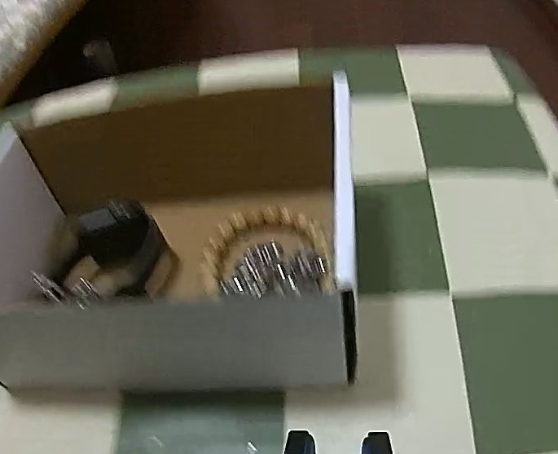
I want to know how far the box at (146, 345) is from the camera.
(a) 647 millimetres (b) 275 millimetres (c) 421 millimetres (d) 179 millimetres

(d)

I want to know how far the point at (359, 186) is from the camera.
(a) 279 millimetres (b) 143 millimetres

(a)

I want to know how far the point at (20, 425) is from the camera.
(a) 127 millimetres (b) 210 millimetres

(b)

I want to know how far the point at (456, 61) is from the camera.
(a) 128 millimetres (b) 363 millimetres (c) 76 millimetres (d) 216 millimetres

(b)

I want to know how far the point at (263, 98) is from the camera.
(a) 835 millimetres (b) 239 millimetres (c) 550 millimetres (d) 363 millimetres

(b)

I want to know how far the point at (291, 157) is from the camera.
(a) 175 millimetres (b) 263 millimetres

(b)

